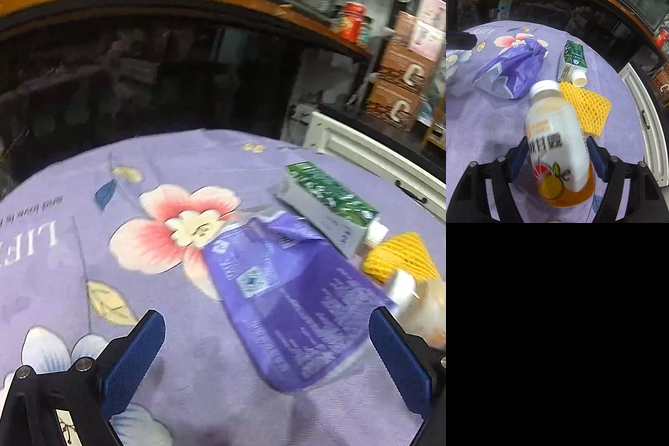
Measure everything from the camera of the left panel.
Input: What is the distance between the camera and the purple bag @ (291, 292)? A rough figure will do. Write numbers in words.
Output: eighteen centimetres
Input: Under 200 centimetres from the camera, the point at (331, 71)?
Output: yes
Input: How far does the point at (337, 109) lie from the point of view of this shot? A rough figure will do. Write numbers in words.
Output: seventy centimetres
